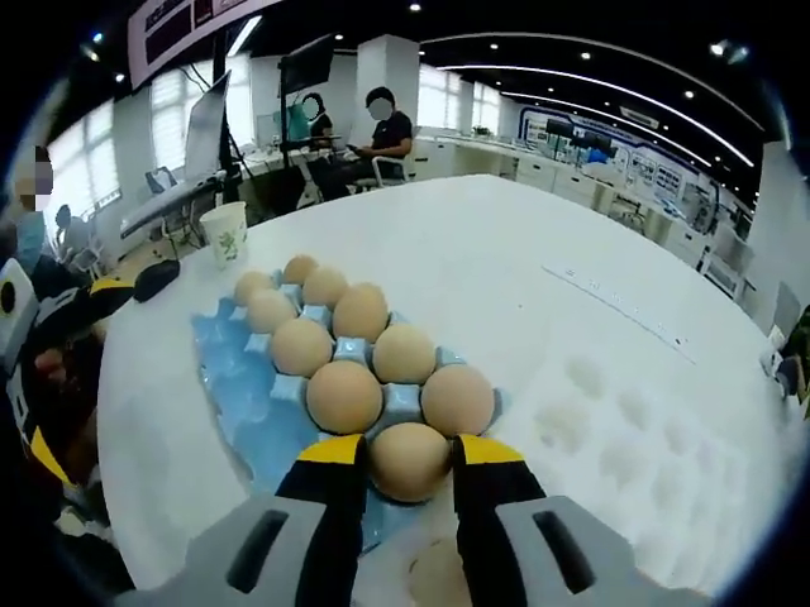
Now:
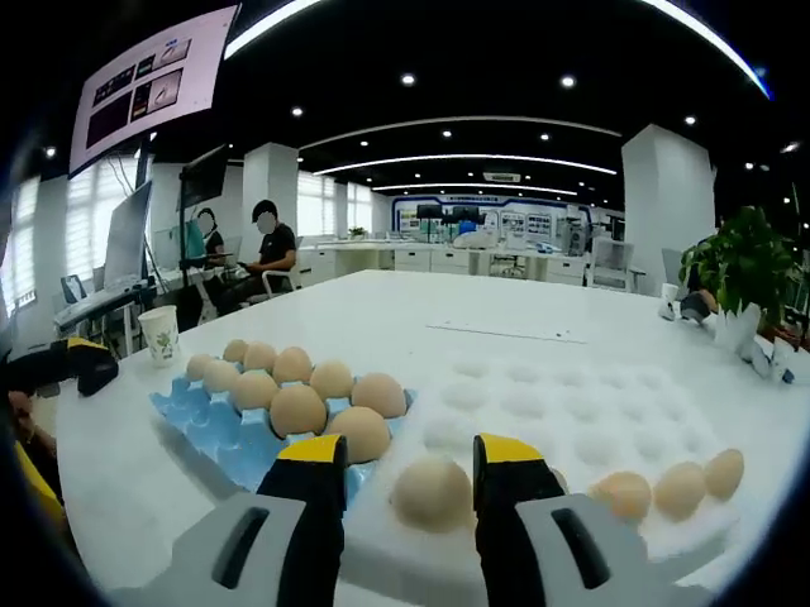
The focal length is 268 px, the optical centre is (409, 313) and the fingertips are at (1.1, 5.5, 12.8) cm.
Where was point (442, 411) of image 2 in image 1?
[533, 442]
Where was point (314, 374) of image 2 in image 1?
[381, 339]
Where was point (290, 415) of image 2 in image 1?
[328, 406]
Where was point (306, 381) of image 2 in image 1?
[372, 342]
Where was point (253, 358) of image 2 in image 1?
[316, 287]
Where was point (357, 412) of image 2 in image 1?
[414, 432]
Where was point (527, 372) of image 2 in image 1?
[639, 403]
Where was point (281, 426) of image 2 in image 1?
[317, 413]
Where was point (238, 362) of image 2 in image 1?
[298, 285]
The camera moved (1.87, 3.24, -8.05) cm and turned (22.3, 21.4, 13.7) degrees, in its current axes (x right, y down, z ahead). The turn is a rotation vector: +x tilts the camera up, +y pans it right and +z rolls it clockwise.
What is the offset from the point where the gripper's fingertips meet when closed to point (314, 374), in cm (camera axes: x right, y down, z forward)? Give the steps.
In image 1: (381, 339)
Lens distortion: small
With the camera's turn undone = (381, 339) rotated by (-22.3, -21.4, -13.7) degrees = (282, 488)
Shift in y = 488 - 374 = 114 px
Pixels from centre = 488 - 313 = 175 px
Depth = (focal length × move down - pixels from centre × move ahead) / shift = (268 × 3.24 - 175 × (-8.05)) / 114 = (868.32 - (-1408.75)) / 114 = 2277.07 / 114 = 20.0 cm
Right of the camera ≈ -7.6 cm
Down from the camera ≈ 4.9 cm
From the fingertips = (right, down, depth) - fingertips = (-7.6, 4.9, 20.0) - (1.1, 5.5, 12.8) = (-8.7, -0.6, 7.2) cm
Between the fingers? no
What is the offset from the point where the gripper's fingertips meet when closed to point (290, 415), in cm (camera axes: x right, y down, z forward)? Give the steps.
In image 1: (328, 406)
Lens distortion: significant, but it mostly cancels in the depth
With the camera's turn undone = (328, 406) rotated by (-22.3, -21.4, -13.7) degrees = (205, 642)
Shift in y = 642 - 415 = 227 px
Pixels from centre = 642 - 313 = 329 px
Depth = (focal length × move down - pixels from centre × move ahead) / shift = (268 × 3.24 - 329 × (-8.05)) / 227 = (868.32 - (-2648.45)) / 227 = 3516.77 / 227 = 15.5 cm
Right of the camera ≈ -7.9 cm
Down from the camera ≈ 6.7 cm
From the fingertips = (right, down, depth) - fingertips = (-7.9, 6.7, 15.5) - (1.1, 5.5, 12.8) = (-9.0, 1.2, 2.7) cm
Between the fingers? no
